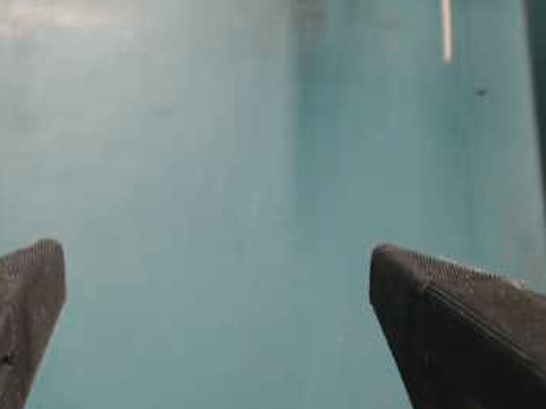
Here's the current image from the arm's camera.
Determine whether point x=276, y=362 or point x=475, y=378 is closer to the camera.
Point x=475, y=378 is closer.
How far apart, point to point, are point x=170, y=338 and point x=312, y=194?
Best guess: 0.074 m.
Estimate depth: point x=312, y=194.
About 0.338 m from the camera.
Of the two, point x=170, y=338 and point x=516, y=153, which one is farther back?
Point x=516, y=153 is the more distant one.
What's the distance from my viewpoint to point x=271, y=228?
About 0.328 m from the camera.
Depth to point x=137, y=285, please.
0.309 m from the camera.
